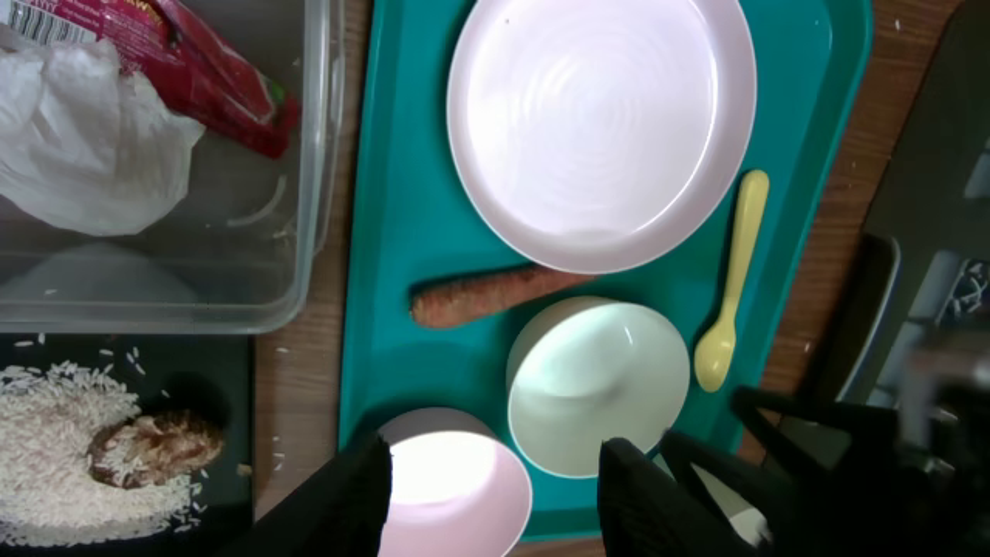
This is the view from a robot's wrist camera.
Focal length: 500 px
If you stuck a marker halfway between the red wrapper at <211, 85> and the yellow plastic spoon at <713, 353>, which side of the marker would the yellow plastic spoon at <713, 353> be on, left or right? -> Right.
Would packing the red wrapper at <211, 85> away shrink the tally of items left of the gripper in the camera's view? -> Yes.
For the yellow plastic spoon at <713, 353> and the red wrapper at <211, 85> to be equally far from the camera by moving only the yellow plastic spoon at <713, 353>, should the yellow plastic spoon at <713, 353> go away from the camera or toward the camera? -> Toward the camera.
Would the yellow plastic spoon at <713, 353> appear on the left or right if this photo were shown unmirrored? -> Right.
